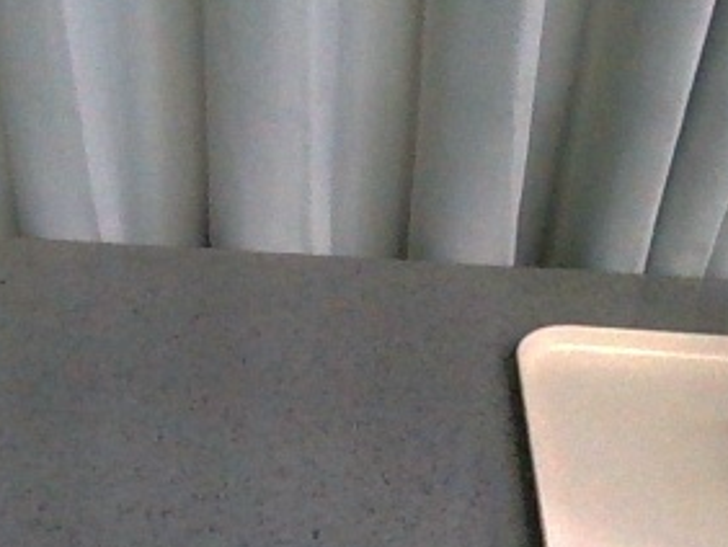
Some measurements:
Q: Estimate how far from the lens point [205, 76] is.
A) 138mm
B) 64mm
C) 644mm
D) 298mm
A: C) 644mm
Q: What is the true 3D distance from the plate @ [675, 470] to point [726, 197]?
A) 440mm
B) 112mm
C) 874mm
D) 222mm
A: D) 222mm
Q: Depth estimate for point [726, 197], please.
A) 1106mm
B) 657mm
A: B) 657mm
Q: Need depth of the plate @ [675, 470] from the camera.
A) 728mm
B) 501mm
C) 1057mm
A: B) 501mm
